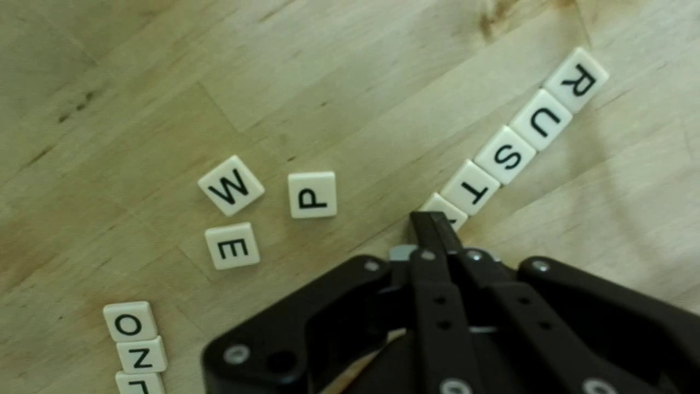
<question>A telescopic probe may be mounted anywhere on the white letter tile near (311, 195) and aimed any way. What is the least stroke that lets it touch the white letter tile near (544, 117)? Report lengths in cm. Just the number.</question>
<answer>7.2</answer>
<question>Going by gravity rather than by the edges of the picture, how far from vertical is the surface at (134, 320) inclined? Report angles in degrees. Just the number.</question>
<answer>89</answer>
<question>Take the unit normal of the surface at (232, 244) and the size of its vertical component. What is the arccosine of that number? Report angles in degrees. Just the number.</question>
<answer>1</answer>
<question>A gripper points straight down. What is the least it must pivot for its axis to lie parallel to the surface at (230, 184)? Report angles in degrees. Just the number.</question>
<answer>90</answer>
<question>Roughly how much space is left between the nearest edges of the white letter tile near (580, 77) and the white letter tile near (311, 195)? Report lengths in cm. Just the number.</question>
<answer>8.7</answer>
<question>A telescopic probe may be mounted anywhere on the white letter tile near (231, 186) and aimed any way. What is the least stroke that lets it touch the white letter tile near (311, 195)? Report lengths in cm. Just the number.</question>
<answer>1.0</answer>
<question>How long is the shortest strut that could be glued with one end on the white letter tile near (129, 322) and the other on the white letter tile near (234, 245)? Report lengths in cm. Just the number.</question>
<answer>3.6</answer>
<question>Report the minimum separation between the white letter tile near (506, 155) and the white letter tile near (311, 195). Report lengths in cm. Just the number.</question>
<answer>5.7</answer>
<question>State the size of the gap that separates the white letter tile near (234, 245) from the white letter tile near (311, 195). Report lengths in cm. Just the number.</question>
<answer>1.7</answer>
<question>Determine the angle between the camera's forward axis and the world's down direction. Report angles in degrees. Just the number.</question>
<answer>24</answer>
